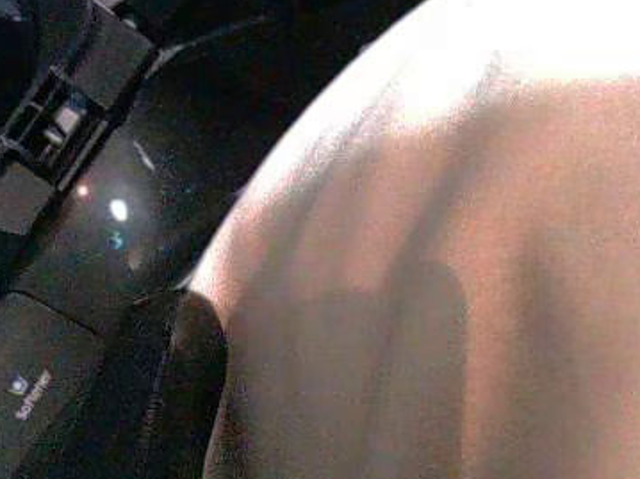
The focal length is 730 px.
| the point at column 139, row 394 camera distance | 75 mm. |
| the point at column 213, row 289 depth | 116 mm. |
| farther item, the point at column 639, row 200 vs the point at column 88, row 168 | The point at column 88, row 168. |
